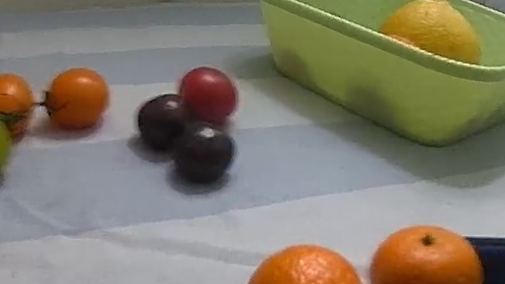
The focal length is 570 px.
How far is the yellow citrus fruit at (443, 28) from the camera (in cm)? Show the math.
Physical span ≈ 5.6 cm
Endpoints: (395, 10), (481, 43)
Span in the image = sqrt((481 - 395)^2 + (43 - 10)^2) = 92 px
Distance from the camera = focal length * physical span / span in the image = 570 * 5.6 / 92 = 34.7 cm
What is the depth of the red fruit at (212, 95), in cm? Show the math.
Physical span ≈ 2.9 cm
Endpoints: (179, 85), (237, 104)
Span in the image = sqrt((237 - 179)^2 + (104 - 85)^2) = 61 px
Distance from the camera = focal length * physical span / span in the image = 570 * 2.9 / 61 = 27.1 cm
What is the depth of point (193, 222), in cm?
21.0
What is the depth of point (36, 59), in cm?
31.6
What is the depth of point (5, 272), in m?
0.17
